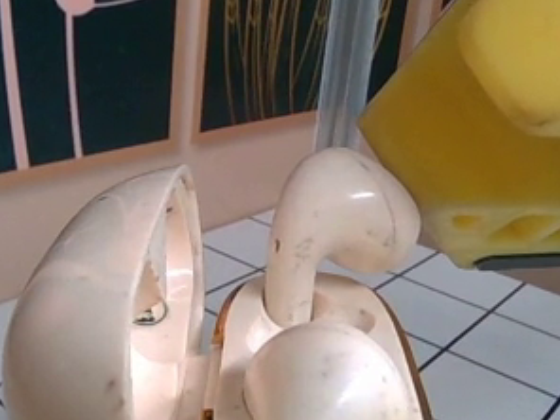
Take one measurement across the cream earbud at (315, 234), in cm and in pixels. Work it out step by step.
Physical size ≈ 1.9 cm
Edge pixels: (270, 263), (397, 182)
Apparent size = √((397 - 270)² + (263 - 182)²) = 151 px
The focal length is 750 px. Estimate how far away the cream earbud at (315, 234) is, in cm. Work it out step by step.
Depth = focal length · physical size / apparent size = 750 · 1.9 / 151 = 9.4 cm
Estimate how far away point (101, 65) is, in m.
0.626
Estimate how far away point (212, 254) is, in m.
0.754
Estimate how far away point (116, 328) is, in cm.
6.7
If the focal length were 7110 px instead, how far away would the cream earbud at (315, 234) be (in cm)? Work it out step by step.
Depth = focal length · physical size / apparent size = 7110 · 1.9 / 151 = 89.5 cm
